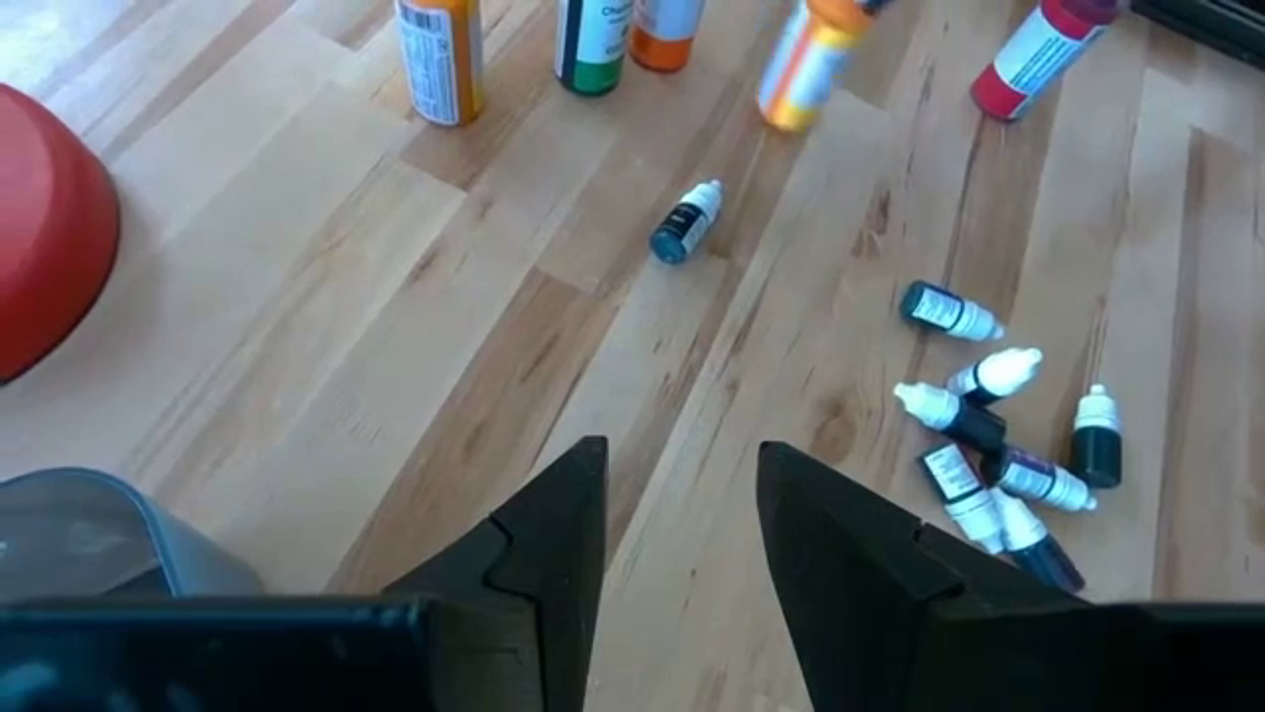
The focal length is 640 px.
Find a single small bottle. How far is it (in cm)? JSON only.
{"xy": [686, 220], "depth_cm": 29.0}
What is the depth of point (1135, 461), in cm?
30.1
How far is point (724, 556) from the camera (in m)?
0.252
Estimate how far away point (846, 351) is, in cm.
29.8
